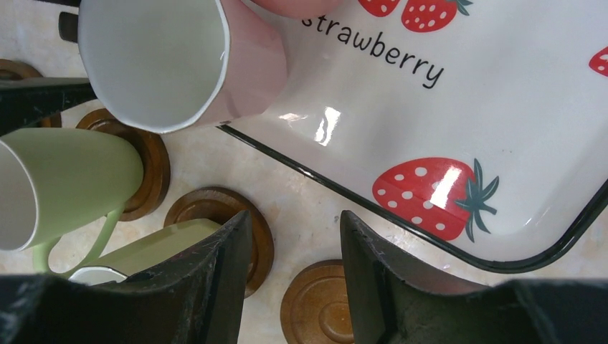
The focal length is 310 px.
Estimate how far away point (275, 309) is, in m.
0.288
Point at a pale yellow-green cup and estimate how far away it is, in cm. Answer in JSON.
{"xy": [70, 168], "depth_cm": 21.2}
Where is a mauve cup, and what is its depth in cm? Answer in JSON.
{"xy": [184, 59], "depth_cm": 18.1}
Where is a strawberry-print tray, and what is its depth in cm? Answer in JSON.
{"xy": [437, 114], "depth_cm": 21.9}
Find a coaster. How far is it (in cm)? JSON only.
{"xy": [100, 122], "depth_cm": 28.8}
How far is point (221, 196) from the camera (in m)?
0.269
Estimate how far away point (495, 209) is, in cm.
21.9
